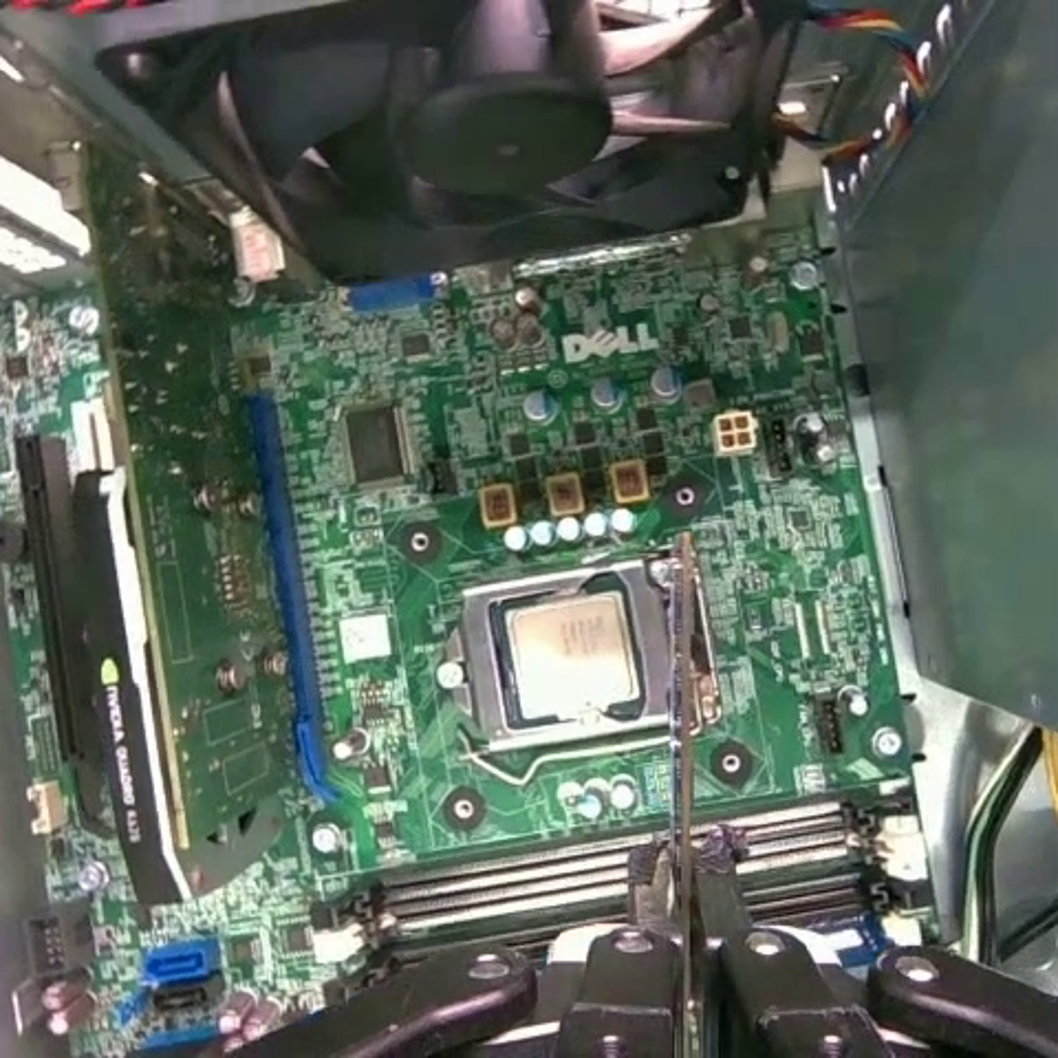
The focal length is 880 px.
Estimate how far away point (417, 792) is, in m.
0.243
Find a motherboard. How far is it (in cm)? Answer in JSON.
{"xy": [397, 578], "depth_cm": 24.5}
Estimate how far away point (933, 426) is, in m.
0.209
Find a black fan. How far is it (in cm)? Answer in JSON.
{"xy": [406, 137], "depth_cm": 14.3}
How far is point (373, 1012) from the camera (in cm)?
9.0
